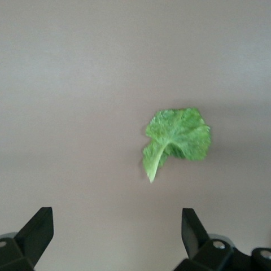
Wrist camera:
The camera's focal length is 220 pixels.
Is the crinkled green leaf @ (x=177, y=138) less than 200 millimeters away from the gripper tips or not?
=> no
